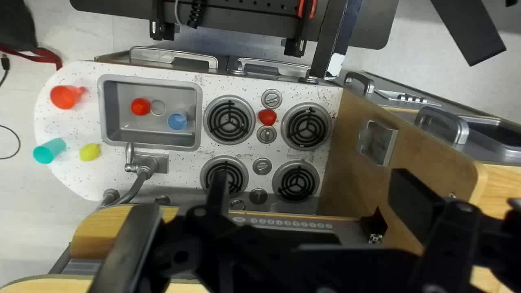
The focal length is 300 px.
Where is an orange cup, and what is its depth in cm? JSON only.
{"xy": [66, 94], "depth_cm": 67.9}
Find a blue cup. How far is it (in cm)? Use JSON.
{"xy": [46, 151], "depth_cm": 70.3}
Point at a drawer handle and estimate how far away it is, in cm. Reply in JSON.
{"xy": [451, 129], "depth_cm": 40.9}
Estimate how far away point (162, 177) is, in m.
0.80
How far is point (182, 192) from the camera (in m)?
0.82
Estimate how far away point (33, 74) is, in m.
1.22
